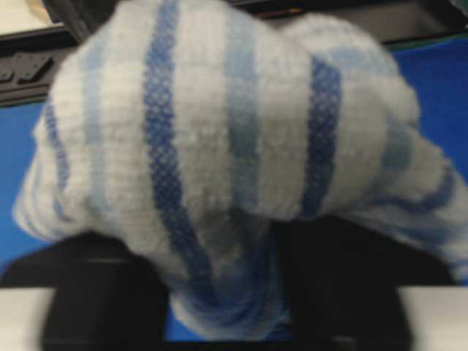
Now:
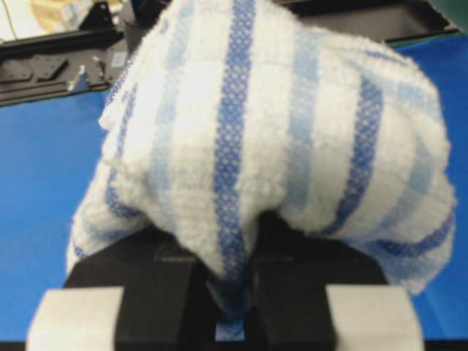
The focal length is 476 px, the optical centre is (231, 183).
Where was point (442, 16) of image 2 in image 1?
[462, 13]
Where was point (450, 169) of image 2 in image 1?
out of view
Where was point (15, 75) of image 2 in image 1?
out of view
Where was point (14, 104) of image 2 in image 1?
out of view
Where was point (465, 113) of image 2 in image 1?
out of view
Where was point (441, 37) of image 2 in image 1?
[464, 36]
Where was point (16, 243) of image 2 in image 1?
out of view
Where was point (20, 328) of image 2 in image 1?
out of view
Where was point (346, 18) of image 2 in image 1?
[355, 14]
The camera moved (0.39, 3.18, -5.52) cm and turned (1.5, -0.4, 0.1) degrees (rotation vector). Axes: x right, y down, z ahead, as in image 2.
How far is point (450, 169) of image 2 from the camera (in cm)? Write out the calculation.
In image 1: out of view, so can't triangulate
Depth by eye ~ 49.6 cm
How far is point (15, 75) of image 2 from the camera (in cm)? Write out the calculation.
In image 1: out of view, so can't triangulate
Depth by eye ~ 72.2 cm
